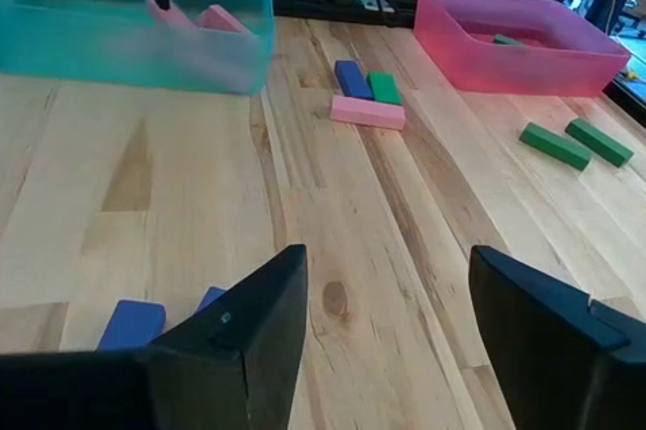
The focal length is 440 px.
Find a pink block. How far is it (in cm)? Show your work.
Pixel: (354, 111)
Endpoints: (332, 107), (405, 118)
Size in pixels = √((405 − 332)² + (118 − 107)²) = 74 px
Real size ≈ 7.4 cm
Distance from the camera = focal length × real size ÷ size in pixels = 440 × 7.4 ÷ 74 = 44.0 cm
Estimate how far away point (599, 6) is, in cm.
310.7
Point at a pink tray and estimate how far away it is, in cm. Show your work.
Pixel: (569, 59)
Endpoints: (415, 32), (627, 60)
Size in pixels = √((627 − 415)² + (60 − 32)²) = 214 px
Real size ≈ 28.3 cm
Distance from the camera = focal length × real size ÷ size in pixels = 440 × 28.3 ÷ 214 = 58.2 cm
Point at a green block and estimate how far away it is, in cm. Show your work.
Pixel: (563, 148)
Endpoints: (523, 130), (588, 160)
Size in pixels = √((588 − 523)² + (160 − 130)²) = 72 px
Real size ≈ 7.2 cm
Distance from the camera = focal length × real size ÷ size in pixels = 440 × 7.2 ÷ 72 = 44.0 cm
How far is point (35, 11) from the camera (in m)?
0.35
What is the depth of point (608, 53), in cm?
60.5
